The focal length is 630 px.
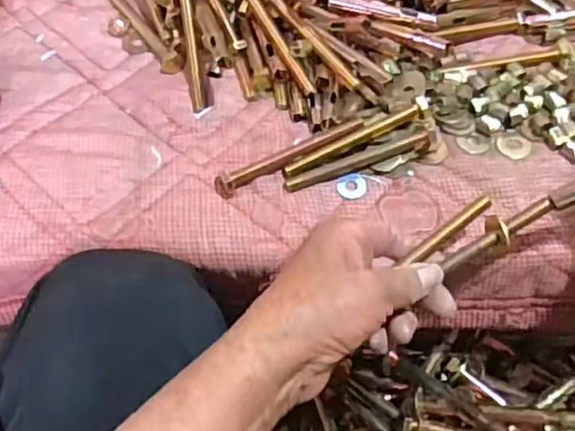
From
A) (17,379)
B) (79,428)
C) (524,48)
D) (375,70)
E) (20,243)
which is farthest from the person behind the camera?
(524,48)

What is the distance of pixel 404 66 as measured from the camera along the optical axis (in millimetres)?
469

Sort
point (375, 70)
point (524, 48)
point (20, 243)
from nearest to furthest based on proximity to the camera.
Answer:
1. point (20, 243)
2. point (375, 70)
3. point (524, 48)

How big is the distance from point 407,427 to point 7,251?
0.941 ft

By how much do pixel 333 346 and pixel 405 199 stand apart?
0.143 meters

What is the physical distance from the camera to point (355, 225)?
35.1 cm

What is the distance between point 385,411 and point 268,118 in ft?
0.747

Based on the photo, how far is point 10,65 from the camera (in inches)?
18.98

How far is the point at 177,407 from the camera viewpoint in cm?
28.3

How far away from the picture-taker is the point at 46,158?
0.433m

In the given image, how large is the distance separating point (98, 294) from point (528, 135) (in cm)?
30.8

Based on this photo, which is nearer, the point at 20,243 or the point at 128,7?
the point at 20,243

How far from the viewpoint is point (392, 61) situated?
0.464 meters

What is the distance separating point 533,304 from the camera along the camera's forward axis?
42.1cm

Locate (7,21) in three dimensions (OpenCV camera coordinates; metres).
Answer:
(-0.230, -0.159, 0.514)

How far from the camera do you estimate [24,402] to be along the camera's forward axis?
13.04 inches

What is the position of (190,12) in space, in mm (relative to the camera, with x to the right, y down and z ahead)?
(-73, -153, 471)

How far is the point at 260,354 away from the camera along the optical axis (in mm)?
292

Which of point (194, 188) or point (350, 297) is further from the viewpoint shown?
point (194, 188)

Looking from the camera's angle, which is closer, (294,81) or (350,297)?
(350,297)

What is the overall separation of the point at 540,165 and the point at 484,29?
13.2cm

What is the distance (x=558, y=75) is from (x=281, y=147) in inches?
8.48

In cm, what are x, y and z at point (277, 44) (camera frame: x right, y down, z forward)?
(-0.8, -12.5, 45.7)
